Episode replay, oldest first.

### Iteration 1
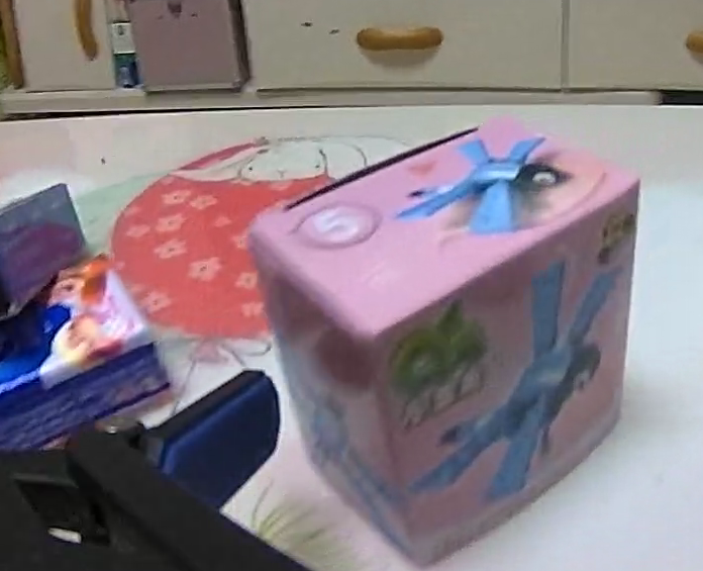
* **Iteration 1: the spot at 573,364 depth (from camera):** 142 mm.

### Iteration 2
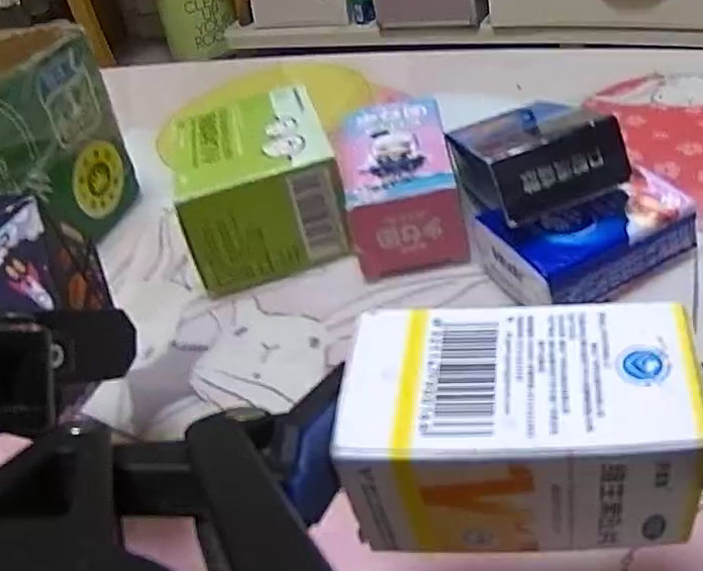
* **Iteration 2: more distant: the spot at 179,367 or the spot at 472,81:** The spot at 472,81.
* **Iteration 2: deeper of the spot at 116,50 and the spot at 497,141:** The spot at 116,50.

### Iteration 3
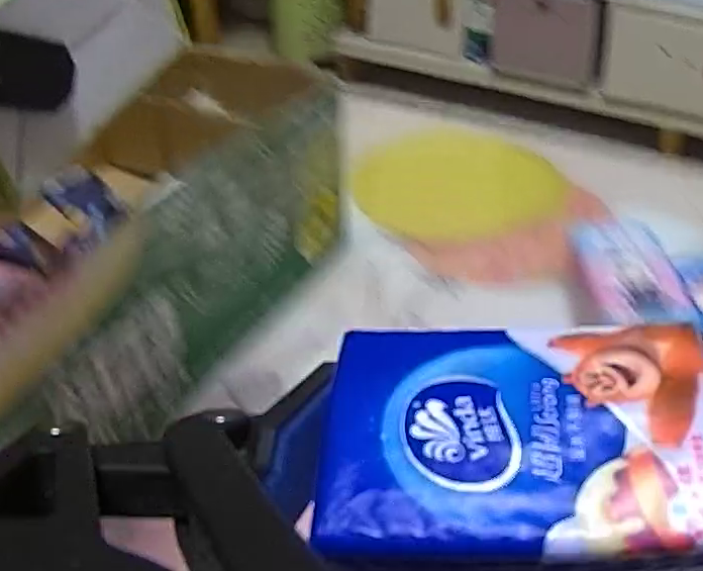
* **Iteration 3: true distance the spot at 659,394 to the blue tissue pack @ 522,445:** 21 mm.
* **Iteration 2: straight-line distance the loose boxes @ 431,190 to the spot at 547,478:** 174 mm.
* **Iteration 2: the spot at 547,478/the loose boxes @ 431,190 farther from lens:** The loose boxes @ 431,190.
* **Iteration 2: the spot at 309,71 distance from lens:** 468 mm.
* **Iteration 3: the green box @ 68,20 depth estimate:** 176 mm.
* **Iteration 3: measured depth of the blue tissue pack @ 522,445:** 99 mm.
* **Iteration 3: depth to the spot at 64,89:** 164 mm.
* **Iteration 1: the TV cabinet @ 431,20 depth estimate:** 1074 mm.
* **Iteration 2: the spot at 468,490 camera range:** 106 mm.
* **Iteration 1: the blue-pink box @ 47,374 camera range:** 175 mm.
